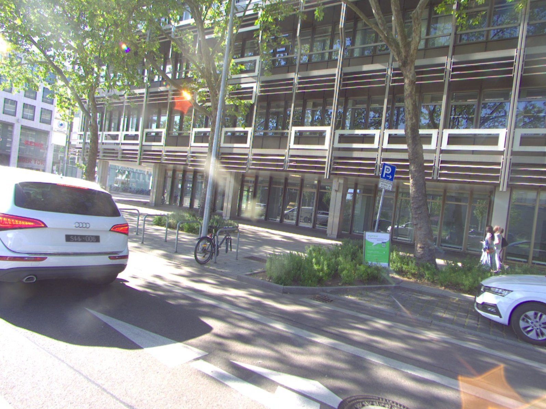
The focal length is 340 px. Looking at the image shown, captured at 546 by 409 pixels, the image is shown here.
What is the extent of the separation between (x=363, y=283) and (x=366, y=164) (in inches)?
382

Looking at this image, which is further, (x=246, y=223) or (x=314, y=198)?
(x=314, y=198)

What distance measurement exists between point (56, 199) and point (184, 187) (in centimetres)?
2383

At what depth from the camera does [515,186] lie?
13.2 m

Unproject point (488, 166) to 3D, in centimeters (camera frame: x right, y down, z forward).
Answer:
(859, -147, 1300)

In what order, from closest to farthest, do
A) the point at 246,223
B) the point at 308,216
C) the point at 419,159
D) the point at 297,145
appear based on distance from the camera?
the point at 419,159
the point at 297,145
the point at 246,223
the point at 308,216

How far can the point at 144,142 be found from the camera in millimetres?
24835

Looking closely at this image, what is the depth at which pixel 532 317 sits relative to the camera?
5.24 meters

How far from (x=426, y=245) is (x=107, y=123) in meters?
28.9

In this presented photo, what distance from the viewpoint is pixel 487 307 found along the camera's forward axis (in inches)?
226

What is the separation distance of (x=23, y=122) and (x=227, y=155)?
56118mm

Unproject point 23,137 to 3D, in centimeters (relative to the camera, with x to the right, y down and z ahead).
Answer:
(-4434, -1155, 6299)

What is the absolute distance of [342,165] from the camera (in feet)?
54.3

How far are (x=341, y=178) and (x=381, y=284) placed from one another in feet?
33.9

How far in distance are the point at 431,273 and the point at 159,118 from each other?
22.9 metres

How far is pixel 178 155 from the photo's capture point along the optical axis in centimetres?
2269

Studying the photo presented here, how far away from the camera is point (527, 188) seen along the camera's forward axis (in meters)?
13.1

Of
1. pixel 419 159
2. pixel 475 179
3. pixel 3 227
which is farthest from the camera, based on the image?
pixel 475 179

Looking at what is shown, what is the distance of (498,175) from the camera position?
12.6 meters

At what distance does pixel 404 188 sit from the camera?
63.5 feet

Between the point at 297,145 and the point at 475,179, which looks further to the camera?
the point at 297,145

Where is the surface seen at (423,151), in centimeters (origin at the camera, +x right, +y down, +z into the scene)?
(445, -150, 975)

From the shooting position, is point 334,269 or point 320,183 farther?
point 320,183
